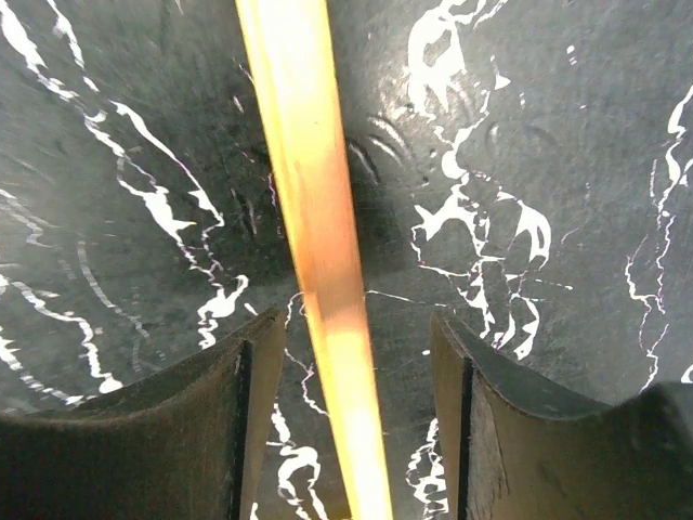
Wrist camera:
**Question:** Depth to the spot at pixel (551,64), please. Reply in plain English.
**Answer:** The spot at pixel (551,64) appears at a camera distance of 0.136 meters.

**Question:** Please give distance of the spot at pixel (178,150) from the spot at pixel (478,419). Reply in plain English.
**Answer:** The distance from the spot at pixel (178,150) to the spot at pixel (478,419) is 0.108 meters.

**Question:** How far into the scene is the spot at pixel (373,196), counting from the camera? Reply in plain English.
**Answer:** The spot at pixel (373,196) has a depth from the camera of 0.153 meters.

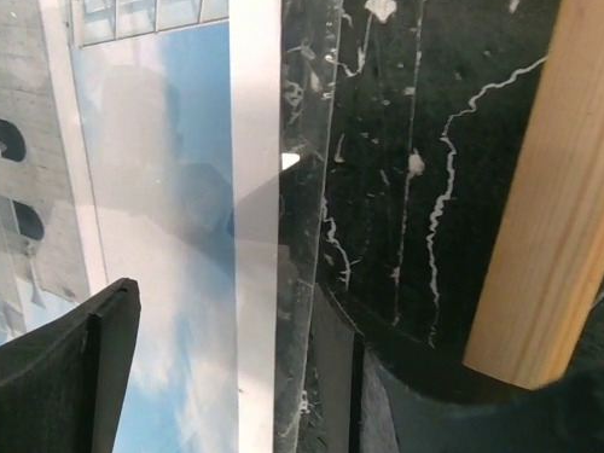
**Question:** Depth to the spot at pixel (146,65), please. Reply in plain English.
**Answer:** The spot at pixel (146,65) appears at a camera distance of 0.145 meters.

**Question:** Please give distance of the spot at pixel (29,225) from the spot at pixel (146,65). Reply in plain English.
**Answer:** The distance from the spot at pixel (29,225) to the spot at pixel (146,65) is 0.103 meters.

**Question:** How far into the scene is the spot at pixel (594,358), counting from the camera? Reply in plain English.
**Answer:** The spot at pixel (594,358) has a depth from the camera of 0.124 meters.

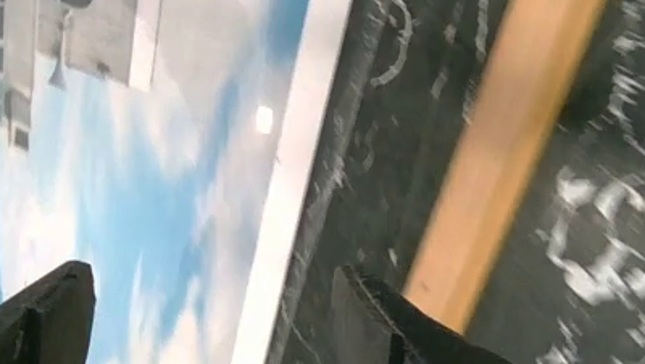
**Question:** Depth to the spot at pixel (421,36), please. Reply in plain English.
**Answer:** The spot at pixel (421,36) appears at a camera distance of 0.229 meters.

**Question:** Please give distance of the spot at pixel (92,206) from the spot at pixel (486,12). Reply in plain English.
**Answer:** The distance from the spot at pixel (92,206) to the spot at pixel (486,12) is 0.191 meters.

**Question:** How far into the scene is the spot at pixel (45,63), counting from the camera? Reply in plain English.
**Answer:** The spot at pixel (45,63) has a depth from the camera of 0.299 meters.

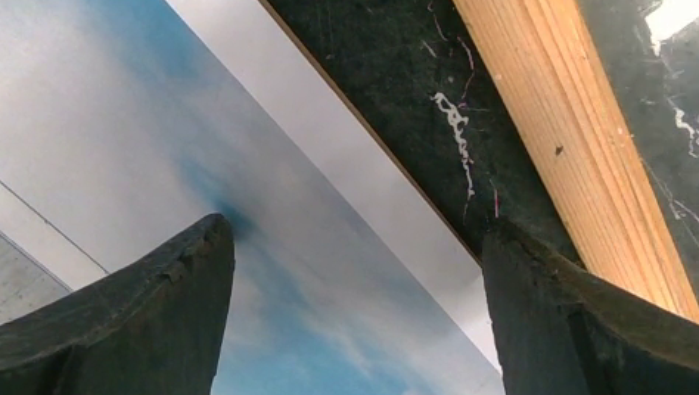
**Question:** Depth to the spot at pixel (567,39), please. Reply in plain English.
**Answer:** The spot at pixel (567,39) appears at a camera distance of 0.119 meters.

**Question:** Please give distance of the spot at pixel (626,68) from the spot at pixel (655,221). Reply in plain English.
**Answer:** The distance from the spot at pixel (626,68) to the spot at pixel (655,221) is 0.037 meters.

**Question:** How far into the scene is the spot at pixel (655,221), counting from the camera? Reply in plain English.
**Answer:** The spot at pixel (655,221) has a depth from the camera of 0.143 meters.

